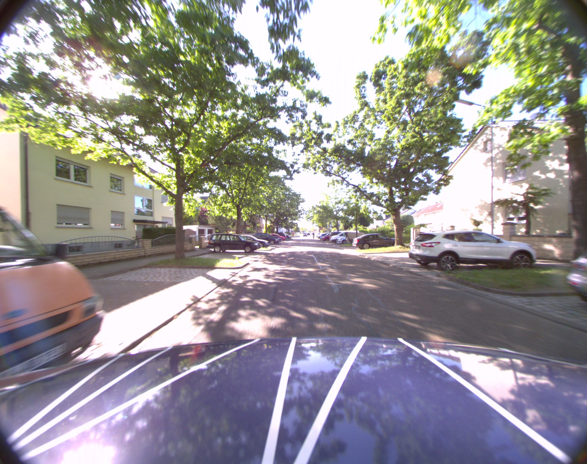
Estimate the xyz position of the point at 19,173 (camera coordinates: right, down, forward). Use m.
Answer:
(-13.87, -3.05, 10.40)

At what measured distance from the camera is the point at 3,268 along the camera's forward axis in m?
2.16

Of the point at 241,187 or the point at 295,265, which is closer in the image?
the point at 295,265

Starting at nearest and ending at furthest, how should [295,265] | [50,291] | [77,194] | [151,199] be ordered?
[50,291] → [295,265] → [77,194] → [151,199]

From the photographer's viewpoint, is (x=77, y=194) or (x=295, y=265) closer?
(x=295, y=265)

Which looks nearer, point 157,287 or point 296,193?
point 157,287

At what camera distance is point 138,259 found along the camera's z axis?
11.7 m

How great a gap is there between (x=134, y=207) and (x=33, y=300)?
19.4m

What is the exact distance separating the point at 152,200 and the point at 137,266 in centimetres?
1280

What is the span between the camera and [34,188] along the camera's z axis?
10.9 m

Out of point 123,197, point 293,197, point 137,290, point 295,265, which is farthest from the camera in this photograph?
point 293,197

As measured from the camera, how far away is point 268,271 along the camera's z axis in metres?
9.39

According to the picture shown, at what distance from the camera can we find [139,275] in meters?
8.46

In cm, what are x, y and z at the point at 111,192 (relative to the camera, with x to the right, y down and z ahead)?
(-1375, -314, 1546)

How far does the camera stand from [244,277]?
8.06m

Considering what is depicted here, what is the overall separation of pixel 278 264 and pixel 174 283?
521 centimetres

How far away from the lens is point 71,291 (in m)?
2.43

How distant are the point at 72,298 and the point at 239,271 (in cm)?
716

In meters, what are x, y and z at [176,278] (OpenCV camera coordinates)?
(-4.53, 1.68, 7.93)

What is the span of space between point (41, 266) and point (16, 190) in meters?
13.6

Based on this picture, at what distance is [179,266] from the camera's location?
9570mm

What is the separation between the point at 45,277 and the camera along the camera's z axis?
2352 mm

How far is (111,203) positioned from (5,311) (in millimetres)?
17970
